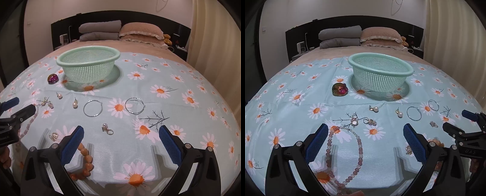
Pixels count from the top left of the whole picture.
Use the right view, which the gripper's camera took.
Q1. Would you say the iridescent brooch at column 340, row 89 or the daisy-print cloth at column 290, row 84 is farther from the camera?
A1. The daisy-print cloth.

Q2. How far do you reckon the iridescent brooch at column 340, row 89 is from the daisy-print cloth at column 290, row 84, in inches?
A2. 9.9 inches.

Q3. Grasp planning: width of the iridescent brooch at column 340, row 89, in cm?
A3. 4.5 centimetres.

